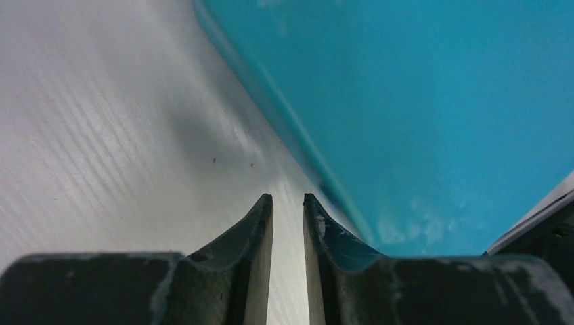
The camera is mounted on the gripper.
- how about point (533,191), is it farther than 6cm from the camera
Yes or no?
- yes
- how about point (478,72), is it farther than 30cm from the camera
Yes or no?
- no
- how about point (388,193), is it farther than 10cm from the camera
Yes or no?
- yes
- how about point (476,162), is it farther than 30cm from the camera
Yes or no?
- no
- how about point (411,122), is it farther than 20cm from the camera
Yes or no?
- no
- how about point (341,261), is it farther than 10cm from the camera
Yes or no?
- no
